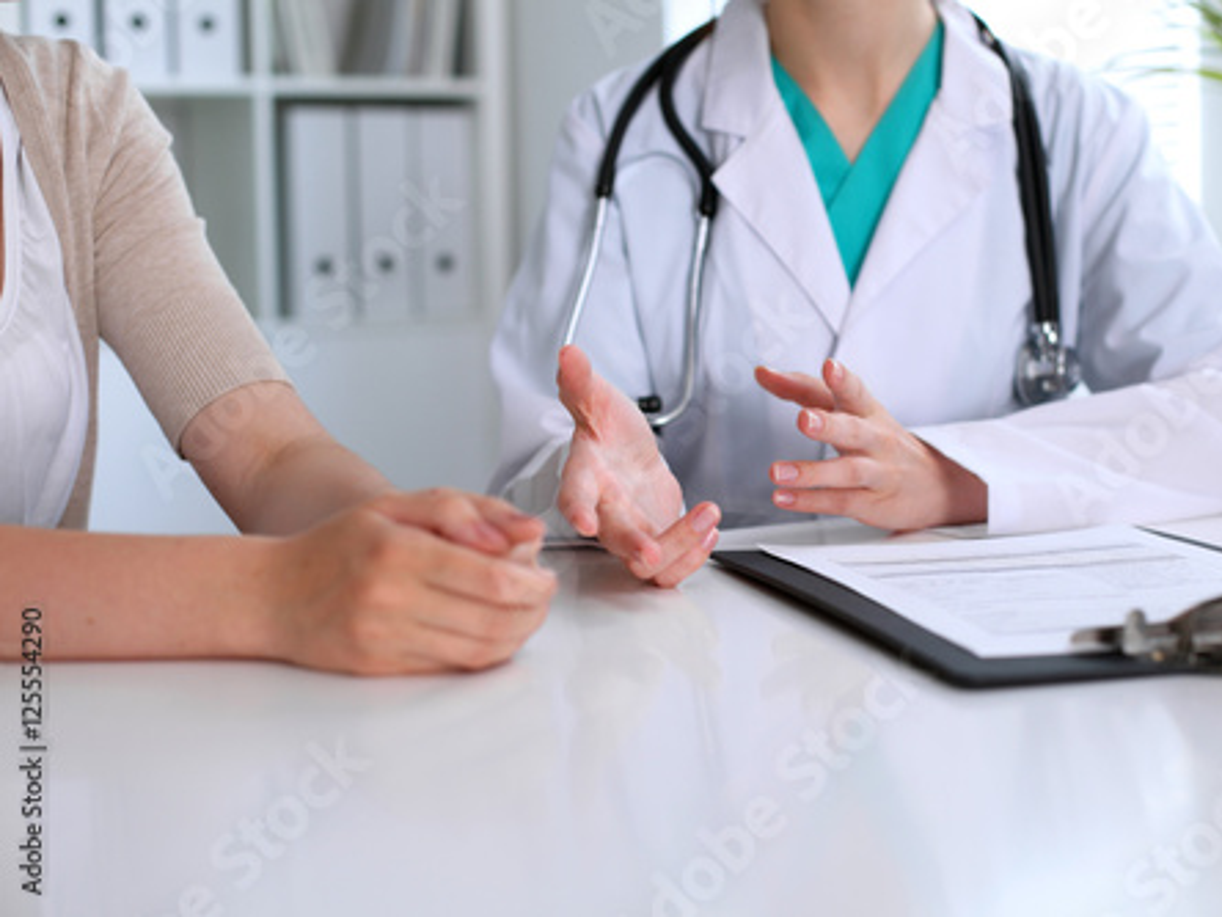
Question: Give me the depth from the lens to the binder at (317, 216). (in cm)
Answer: Approximately 281.1 centimetres.

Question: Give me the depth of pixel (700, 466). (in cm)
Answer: Approximately 176.8 centimetres.

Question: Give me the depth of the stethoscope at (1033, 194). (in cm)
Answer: Approximately 172.8 centimetres.

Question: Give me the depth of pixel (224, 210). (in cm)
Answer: Approximately 286.1 centimetres.

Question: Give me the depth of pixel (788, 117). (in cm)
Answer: Approximately 175.3 centimetres.

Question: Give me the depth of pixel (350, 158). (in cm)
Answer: Approximately 282.7 centimetres.

